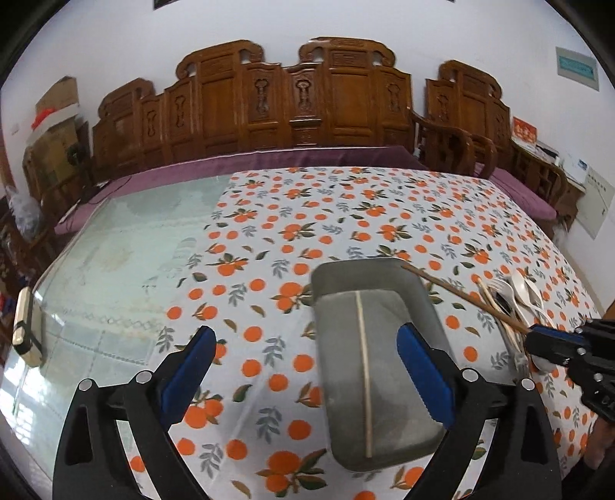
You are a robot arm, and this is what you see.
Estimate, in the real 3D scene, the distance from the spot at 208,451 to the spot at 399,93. 149.5 cm
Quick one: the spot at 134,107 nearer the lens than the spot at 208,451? No
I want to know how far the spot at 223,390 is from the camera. 20.6 cm
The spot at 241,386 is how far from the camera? 21.0 cm
